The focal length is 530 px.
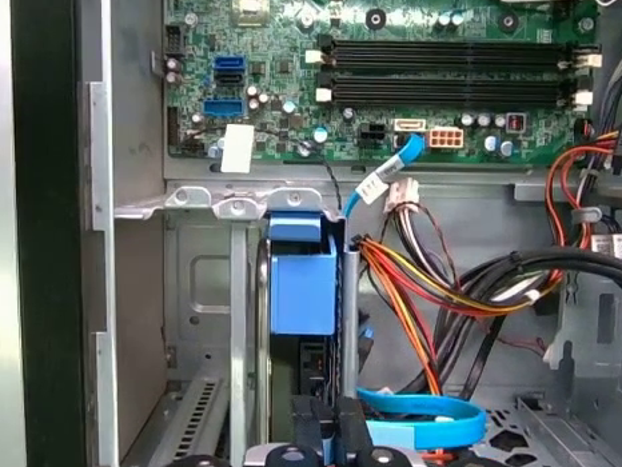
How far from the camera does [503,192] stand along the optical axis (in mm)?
324

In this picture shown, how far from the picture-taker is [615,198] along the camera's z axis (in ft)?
0.921

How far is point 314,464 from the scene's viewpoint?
0.112 metres

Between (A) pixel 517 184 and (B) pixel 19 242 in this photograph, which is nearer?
(B) pixel 19 242

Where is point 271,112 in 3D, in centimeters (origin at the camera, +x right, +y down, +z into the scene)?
(-2.3, -7.0, 30.3)

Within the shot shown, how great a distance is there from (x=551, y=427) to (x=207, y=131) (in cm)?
26.4

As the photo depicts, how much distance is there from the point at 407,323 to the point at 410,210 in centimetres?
7.3

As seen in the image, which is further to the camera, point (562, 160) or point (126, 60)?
point (562, 160)

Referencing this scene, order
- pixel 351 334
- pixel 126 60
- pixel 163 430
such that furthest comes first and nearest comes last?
pixel 163 430, pixel 126 60, pixel 351 334

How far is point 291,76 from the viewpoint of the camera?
11.85 inches

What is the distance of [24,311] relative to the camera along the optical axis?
0.508 ft

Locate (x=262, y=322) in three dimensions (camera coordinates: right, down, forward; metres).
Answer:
(-0.017, 0.030, 0.183)

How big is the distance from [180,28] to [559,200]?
23.8cm

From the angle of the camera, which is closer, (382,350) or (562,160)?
(562,160)

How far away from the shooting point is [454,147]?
0.303 meters

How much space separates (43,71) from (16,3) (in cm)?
2.0

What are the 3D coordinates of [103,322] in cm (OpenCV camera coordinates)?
(-6.5, 2.8, 16.4)

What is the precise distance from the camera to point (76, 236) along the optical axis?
15.3 centimetres

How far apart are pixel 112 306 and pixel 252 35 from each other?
194 mm

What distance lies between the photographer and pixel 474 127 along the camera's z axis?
30.5 cm

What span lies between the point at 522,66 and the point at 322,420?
24.1 cm

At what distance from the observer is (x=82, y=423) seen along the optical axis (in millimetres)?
160

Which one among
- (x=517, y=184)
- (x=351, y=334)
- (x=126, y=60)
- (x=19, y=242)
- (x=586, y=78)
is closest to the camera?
(x=19, y=242)
